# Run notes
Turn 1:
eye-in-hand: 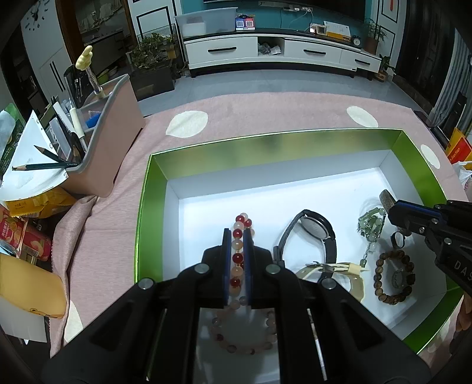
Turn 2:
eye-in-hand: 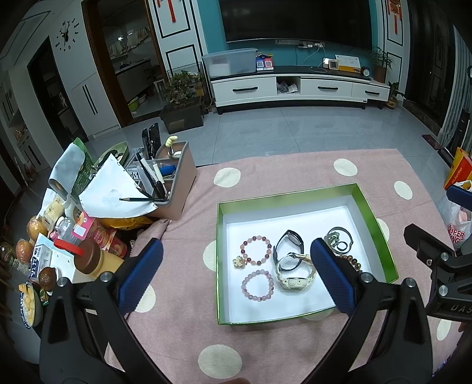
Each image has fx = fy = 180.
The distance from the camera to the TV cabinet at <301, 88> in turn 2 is 148 cm.
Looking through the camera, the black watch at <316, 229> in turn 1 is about 14 cm away.
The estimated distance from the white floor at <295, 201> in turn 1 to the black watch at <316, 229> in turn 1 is 4 cm.
